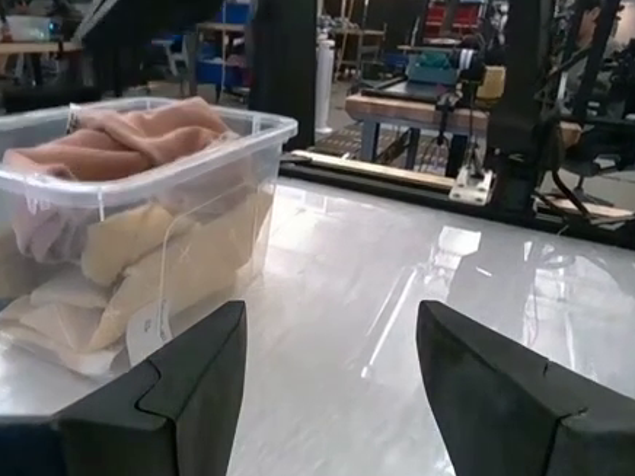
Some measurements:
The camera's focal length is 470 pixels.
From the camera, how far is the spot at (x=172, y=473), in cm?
5.6 cm.

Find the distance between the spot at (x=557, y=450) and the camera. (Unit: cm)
6.1 cm.

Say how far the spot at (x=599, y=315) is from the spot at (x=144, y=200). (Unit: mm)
422 mm.

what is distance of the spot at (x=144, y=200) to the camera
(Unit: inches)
10.6 in.

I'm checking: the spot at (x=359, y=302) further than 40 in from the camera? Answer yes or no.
No.

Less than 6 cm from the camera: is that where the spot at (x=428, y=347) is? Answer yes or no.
No.

